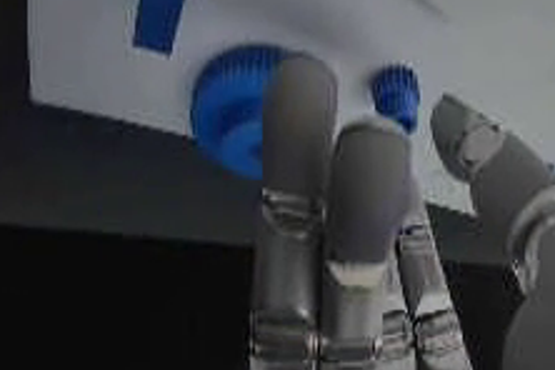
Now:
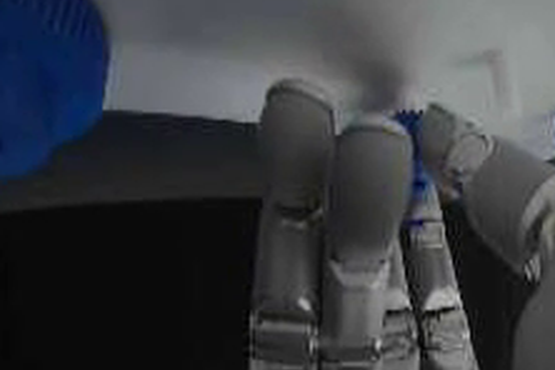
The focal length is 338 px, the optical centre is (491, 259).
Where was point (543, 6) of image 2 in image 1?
[519, 114]
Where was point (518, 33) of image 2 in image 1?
[508, 129]
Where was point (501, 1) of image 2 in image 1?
[499, 114]
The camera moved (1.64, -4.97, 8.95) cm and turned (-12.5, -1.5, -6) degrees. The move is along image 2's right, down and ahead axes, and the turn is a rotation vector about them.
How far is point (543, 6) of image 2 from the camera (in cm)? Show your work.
Same point in image 1: (519, 114)
Lens distortion: too large to triangulate
Depth by eye ≈ 8.9 cm
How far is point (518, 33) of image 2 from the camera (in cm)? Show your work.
Same point in image 1: (508, 129)
Lens distortion: too large to triangulate
Depth by eye ≈ 10.0 cm
